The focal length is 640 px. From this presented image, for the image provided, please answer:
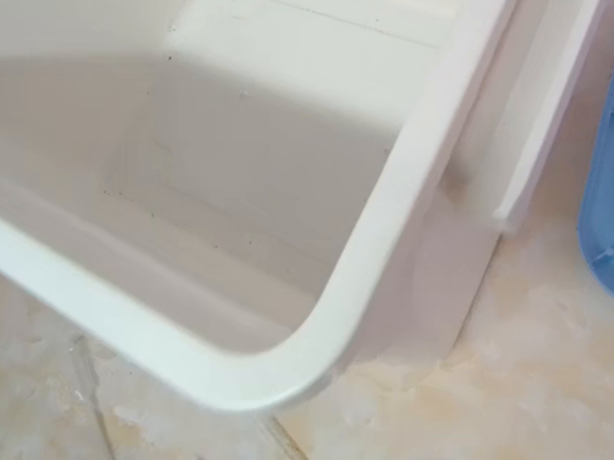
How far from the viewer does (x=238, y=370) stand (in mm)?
179

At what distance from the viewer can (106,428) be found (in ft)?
1.342

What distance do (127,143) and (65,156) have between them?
0.039 meters

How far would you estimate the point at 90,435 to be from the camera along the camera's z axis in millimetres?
412

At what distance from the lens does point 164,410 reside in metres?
0.394

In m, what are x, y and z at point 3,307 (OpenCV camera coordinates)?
(-0.185, 0.041, 0.472)

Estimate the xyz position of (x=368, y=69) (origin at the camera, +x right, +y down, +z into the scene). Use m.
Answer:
(0.039, -0.093, 0.387)

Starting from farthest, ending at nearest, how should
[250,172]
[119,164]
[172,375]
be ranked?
[119,164], [250,172], [172,375]

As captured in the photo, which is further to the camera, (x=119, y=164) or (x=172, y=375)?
(x=119, y=164)

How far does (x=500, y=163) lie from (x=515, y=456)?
148mm

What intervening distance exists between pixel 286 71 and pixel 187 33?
0.090 meters

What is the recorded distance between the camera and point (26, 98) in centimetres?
40.7

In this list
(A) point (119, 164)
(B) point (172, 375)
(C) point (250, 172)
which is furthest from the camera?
(A) point (119, 164)

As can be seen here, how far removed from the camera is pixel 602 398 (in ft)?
0.937

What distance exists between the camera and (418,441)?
322 mm

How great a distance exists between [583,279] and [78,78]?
320mm

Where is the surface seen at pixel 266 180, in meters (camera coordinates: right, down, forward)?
(-0.021, -0.030, 0.400)

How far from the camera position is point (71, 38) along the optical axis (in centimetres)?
41.5

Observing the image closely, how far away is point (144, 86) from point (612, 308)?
329mm

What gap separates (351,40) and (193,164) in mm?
124

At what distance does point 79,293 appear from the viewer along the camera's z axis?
0.676 feet

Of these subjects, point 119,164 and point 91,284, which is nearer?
point 91,284
